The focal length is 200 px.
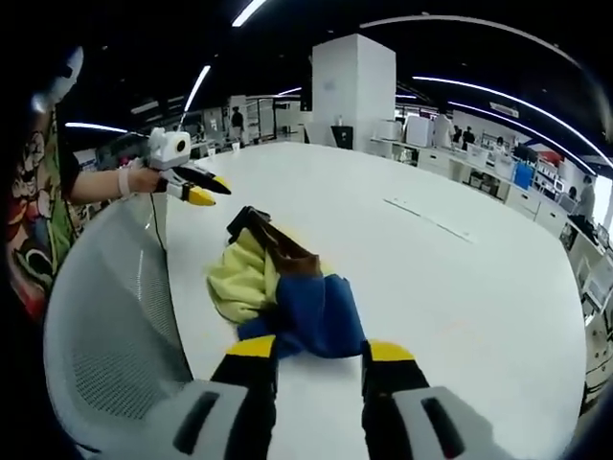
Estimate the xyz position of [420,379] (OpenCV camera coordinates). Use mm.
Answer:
(44, 57, 63)

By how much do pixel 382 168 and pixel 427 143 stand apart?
1768mm

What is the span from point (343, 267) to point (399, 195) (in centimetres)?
41.2

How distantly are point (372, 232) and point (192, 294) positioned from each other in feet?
1.172

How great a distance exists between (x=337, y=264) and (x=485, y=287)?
279 mm

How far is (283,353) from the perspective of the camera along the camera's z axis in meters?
0.187

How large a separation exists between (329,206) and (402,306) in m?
0.331

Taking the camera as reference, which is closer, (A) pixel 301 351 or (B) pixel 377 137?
(A) pixel 301 351

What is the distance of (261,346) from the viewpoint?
8.9 centimetres

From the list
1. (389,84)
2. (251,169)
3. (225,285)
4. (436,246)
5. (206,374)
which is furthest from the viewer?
(389,84)

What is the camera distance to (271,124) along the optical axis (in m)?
5.488

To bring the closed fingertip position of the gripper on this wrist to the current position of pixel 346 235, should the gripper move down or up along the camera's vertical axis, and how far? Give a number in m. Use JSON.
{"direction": "up", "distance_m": 0.073}

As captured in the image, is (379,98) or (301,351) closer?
(301,351)

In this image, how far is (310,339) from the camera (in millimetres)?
179

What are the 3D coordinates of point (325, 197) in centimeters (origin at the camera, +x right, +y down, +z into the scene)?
(2.6, -13.1, 56.1)

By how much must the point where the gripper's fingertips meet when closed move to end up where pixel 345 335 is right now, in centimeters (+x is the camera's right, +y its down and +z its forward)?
(1.6, 3.1, 4.7)

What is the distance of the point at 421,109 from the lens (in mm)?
4451

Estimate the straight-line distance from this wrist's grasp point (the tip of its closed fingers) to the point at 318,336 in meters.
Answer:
0.061

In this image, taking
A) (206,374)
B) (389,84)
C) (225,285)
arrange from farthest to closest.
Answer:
(389,84) > (225,285) > (206,374)

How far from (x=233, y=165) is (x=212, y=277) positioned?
943mm

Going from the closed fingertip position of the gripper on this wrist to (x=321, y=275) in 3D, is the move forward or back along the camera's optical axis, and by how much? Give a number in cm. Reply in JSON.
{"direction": "forward", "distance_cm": 7.2}

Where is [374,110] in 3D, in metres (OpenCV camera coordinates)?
(0.906, -2.050, 2.518)

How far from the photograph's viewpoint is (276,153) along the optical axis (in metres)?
1.224

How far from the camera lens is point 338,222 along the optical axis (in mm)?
444

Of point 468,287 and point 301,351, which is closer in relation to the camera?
point 301,351

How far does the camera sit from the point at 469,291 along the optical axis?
0.855ft

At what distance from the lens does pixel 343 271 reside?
31.3cm
